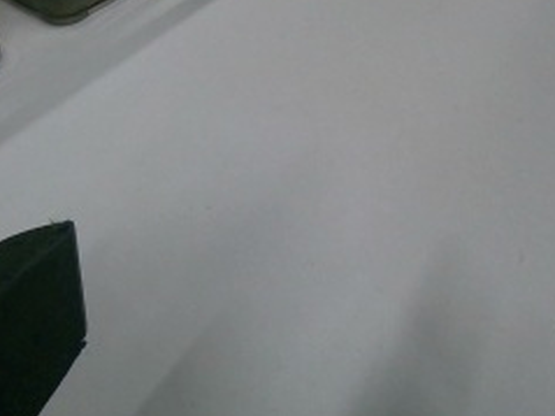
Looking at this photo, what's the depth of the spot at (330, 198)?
Its depth is about 6.3 in.

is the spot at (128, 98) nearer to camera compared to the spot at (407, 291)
No.

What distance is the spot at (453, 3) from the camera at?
Estimated at 9.5 in.

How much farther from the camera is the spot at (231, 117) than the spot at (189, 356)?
It's 2.1 in deeper.

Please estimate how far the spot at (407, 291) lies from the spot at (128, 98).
My estimate is 4.5 in.

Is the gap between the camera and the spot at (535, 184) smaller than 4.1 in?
No.

